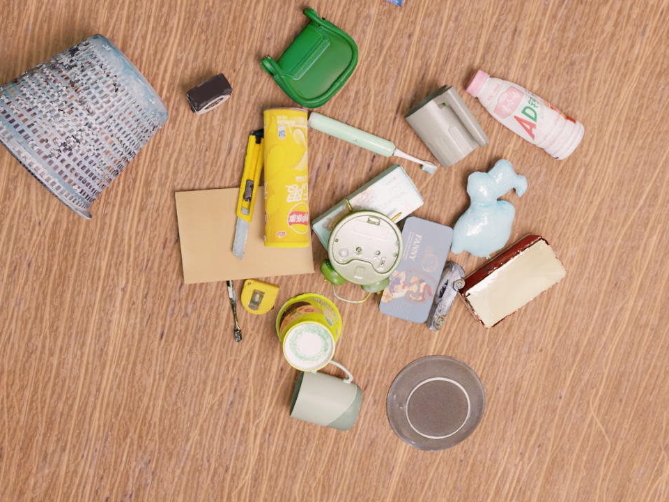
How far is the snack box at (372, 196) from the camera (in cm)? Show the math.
Opposite edges: (321, 243), (412, 181)
Physical size ≈ 18.0 cm
Apparent size = √((412 − 321)² + (243 − 181)²) = 110 px
Focal length ≈ 640 px
Depth = focal length × physical size / apparent size = 640 × 18.0 / 110 = 104.7 cm
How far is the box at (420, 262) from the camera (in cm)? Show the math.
Opposite edges: (431, 221), (402, 319)
Physical size ≈ 16.9 cm
Apparent size = √((431 − 402)² + (319 − 221)²) = 102 px
Depth = focal length × physical size / apparent size = 640 × 16.9 / 102 = 106.0 cm
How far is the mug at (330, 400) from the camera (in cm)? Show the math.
Opposite edges: (295, 385), (361, 402)
Physical size ≈ 11.5 cm
Apparent size = √((361 − 295)² + (402 − 385)²) = 68 px
Depth = focal length × physical size / apparent size = 640 × 11.5 / 68 = 108.2 cm
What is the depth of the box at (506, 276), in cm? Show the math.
Opposite edges: (468, 307), (553, 249)
Physical size ≈ 17.1 cm
Apparent size = √((553 − 468)² + (307 − 249)²) = 103 px
Depth = focal length × physical size / apparent size = 640 × 17.1 / 103 = 106.3 cm
